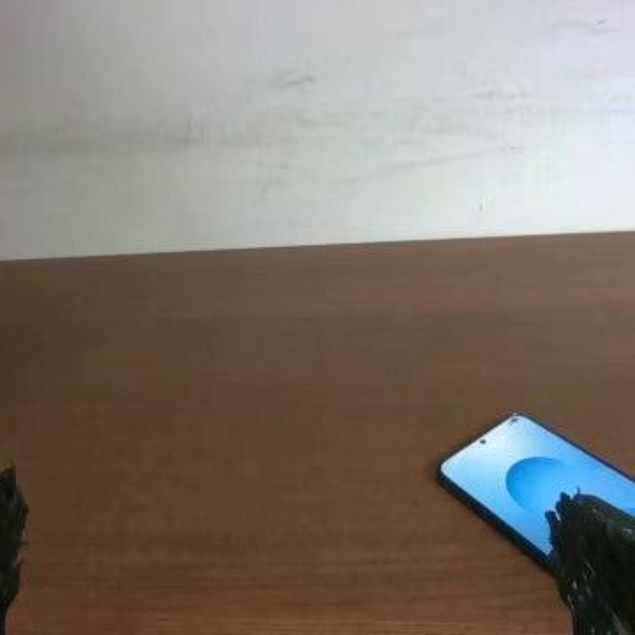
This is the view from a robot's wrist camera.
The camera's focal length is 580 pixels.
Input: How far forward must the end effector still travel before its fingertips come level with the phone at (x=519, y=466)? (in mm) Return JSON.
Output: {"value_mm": 177}
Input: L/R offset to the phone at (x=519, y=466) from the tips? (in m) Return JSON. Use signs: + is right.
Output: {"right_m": 0.122}
